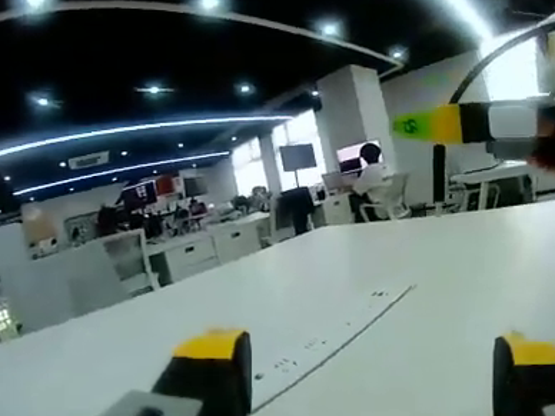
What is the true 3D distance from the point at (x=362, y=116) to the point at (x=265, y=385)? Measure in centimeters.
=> 411.9 cm.
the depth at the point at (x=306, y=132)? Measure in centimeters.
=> 609.5 cm.
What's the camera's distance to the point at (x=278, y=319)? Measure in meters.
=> 0.386 m.
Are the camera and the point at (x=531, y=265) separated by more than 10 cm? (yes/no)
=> Yes.
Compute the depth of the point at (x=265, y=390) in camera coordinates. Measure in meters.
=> 0.232 m.
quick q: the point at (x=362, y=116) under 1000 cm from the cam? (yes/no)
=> Yes.
